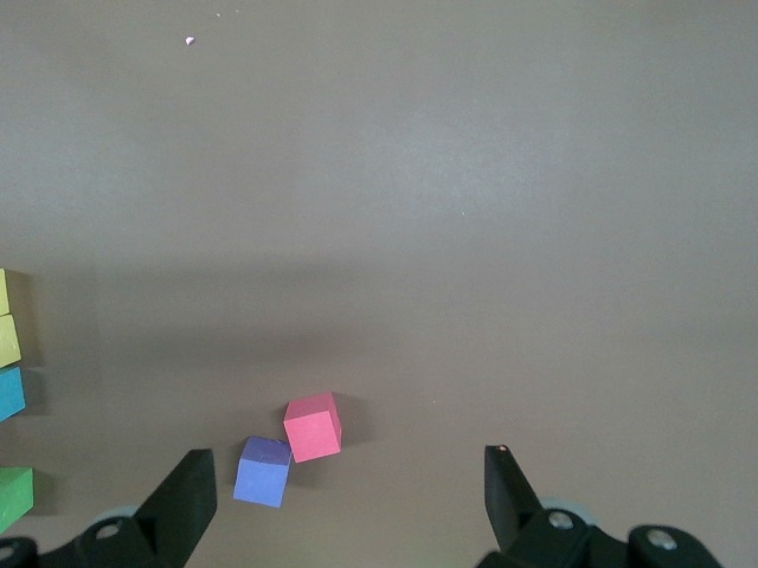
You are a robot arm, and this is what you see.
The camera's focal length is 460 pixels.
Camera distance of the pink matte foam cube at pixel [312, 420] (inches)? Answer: About 22 inches from the camera.
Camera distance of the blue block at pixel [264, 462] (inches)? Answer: About 23 inches from the camera.
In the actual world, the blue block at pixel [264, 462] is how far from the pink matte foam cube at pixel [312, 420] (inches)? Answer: Around 3 inches.
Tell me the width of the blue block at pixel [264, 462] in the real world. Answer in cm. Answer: Somewhere near 6 centimeters.
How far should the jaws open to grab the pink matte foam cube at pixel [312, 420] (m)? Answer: Approximately 0.07 meters.
